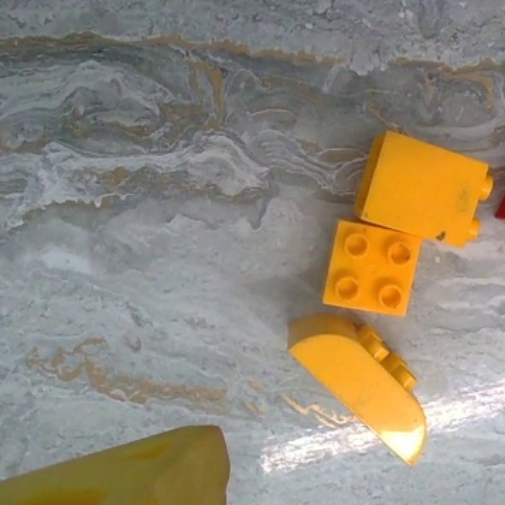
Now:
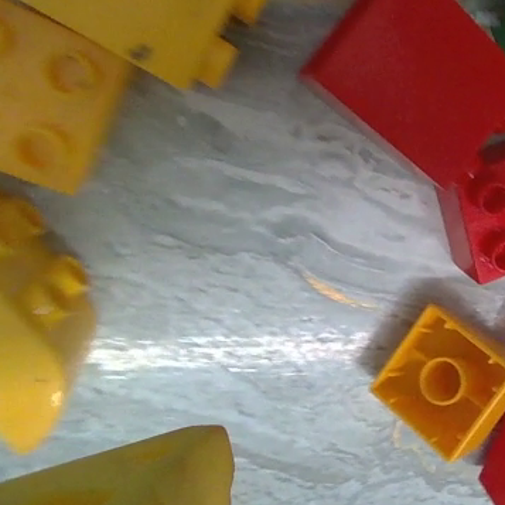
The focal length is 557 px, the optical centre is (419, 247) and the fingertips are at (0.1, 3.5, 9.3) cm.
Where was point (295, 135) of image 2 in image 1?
[500, 251]
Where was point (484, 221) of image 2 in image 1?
out of view
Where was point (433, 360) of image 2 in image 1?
out of view
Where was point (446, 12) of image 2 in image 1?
out of view
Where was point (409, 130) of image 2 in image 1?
out of view
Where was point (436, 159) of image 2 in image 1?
out of view
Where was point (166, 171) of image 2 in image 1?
[433, 290]
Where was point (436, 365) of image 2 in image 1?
out of view
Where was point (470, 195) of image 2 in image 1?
out of view
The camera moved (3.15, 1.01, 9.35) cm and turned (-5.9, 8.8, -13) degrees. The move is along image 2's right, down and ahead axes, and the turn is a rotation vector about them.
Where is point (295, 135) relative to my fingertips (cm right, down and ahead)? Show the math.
Match in image 1: (500, 251)
Lens distortion: small
With the camera's turn undone = (500, 251) rotated by (5.9, -8.8, 13) degrees = (418, 203)
Parallax in x = 418 - 295 = 123 px
Pixels from centre = 418 - 419 = -1 px
Depth = (focal length · move right - pixels from centre · move ahead) / parallax = (557 · 3.15 - (-1) · 9.35) / 123 = (1754.55 - (-9.35)) / 123 = 1763.9 / 123 = 14.3 cm
Right of the camera = (x - centre x) · depth / focal length = (295 - 419) · 14.3 / 557 = -3.2 cm
Down from the camera = (y - centre y) · depth / focal length = (135 - 247) · 14.3 / 557 = -2.9 cm
From the fingertips = (right, down, depth) - fingertips = (-3.2, -2.9, 14.3) - (0.1, 3.5, 9.3) = (-3.3, -6.4, 5.0) cm
Between the fingers? no
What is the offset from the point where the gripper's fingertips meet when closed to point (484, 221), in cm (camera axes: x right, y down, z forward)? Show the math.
Match in image 1: out of view, so can't triangulate
Depth ≈ 14.6 cm
Right of the camera = (x - centre x) · depth / focal length = (484 - 419) · 14.6 / 557 = 1.7 cm
Down from the camera = (y - centre y) · depth / focal length = (221 - 247) · 14.6 / 557 = -0.7 cm
From the fingertips = (right, down, depth) - fingertips = (1.7, -0.7, 14.6) - (0.1, 3.5, 9.3) = (1.6, -4.2, 5.3) cm
Between the fingers? no
